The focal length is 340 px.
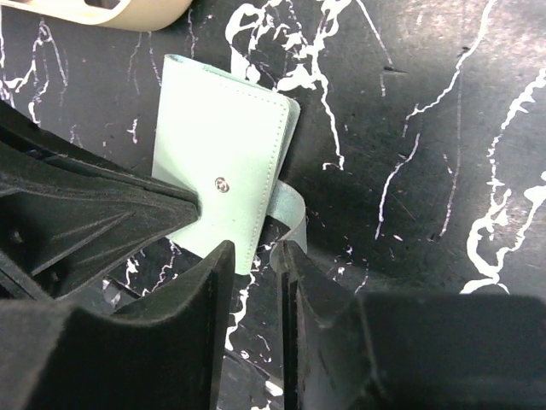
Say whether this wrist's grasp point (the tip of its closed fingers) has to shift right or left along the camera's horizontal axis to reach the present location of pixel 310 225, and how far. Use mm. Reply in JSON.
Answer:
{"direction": "right", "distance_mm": 28}

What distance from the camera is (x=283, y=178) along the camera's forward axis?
178 millimetres

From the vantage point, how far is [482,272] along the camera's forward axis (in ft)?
0.497

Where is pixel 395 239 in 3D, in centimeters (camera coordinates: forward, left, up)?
(16.3, -5.9, -1.5)

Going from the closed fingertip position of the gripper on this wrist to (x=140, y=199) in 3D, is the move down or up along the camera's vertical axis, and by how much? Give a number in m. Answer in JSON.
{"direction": "up", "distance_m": 0.021}

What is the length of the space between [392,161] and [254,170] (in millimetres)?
65

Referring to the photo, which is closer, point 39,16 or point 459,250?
point 459,250

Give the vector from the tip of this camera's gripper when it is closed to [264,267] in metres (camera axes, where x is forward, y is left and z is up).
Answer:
(0.054, -0.002, -0.019)

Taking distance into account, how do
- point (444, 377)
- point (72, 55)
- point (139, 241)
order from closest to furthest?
point (444, 377) < point (139, 241) < point (72, 55)

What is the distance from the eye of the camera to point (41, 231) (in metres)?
0.144

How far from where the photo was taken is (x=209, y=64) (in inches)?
6.87

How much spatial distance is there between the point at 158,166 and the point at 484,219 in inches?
6.51

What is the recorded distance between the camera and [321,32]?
0.147m

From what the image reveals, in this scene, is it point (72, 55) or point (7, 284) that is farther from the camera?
point (72, 55)

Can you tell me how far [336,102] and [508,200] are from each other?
84 mm

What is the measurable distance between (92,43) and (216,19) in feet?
0.297

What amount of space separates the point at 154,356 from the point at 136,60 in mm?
189

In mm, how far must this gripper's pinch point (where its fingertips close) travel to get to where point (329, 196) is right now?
48

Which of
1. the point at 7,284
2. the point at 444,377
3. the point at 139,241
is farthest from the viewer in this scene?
the point at 139,241

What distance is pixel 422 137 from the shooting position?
0.471 ft

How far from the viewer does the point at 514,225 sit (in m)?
0.140

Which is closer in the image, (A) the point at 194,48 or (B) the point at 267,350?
(A) the point at 194,48

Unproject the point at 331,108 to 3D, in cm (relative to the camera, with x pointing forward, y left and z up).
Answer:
(15.6, -2.7, 4.6)

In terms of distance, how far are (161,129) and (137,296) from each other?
6.15 inches

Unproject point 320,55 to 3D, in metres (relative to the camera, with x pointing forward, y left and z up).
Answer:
(0.150, -0.021, 0.069)

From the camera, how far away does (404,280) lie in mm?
168

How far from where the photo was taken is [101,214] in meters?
0.153
